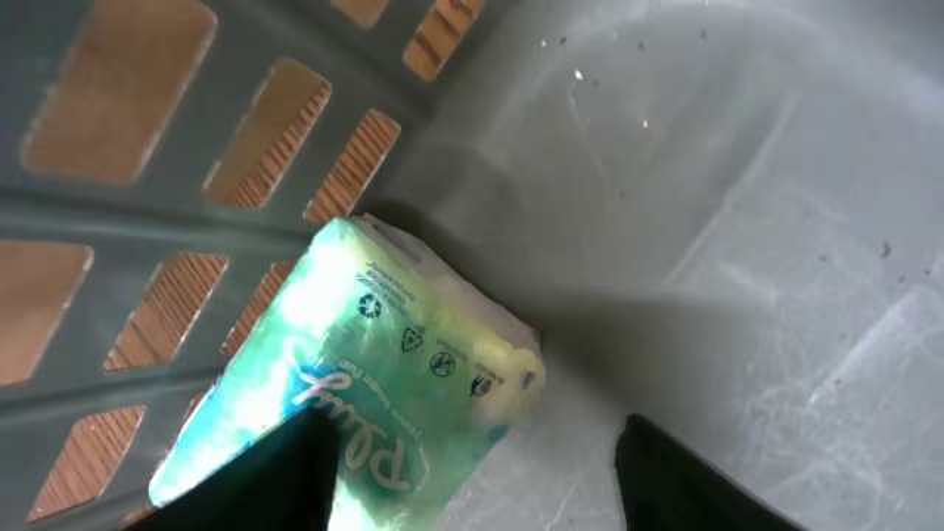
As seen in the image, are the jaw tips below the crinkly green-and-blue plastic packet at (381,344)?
Yes.
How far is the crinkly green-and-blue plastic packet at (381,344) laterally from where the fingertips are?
Left by 1.6 cm.
